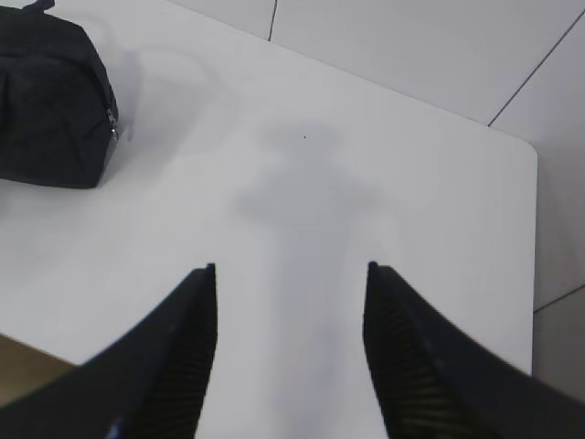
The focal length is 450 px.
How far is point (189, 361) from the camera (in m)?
0.093
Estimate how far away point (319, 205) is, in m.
0.632
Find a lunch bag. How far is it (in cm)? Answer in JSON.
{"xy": [50, 101], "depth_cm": 47.0}
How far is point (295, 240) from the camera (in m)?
0.595
